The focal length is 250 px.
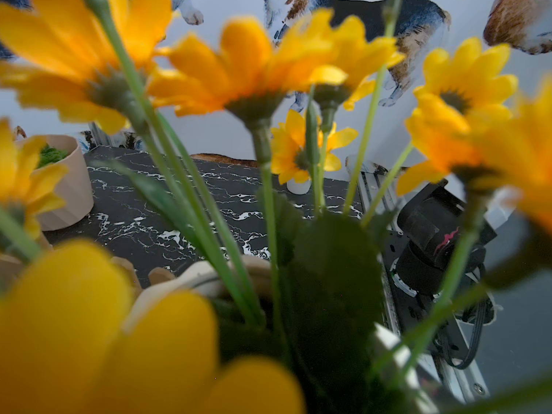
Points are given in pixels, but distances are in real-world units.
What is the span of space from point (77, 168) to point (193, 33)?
1.167ft

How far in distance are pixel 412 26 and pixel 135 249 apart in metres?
0.616

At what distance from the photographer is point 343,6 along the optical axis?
0.471m

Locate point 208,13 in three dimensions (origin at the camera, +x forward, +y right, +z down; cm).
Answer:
(48.8, -14.0, -37.7)

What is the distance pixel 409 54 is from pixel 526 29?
0.549ft

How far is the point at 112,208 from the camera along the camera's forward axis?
18.09 inches

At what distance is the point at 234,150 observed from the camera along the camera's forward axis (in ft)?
2.177

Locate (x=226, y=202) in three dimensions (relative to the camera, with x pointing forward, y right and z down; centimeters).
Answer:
(51.2, -10.7, -1.0)

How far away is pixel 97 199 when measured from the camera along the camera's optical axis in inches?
18.66

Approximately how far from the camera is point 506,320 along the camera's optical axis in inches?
14.93

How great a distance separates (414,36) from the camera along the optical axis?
476 millimetres

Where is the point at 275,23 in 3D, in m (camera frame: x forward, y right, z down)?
(0.496, -0.004, -0.350)

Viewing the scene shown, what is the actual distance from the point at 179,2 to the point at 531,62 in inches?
26.06

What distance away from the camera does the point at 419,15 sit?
1.500 feet

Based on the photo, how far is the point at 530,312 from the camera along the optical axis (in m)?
0.393

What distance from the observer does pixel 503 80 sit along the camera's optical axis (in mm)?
102
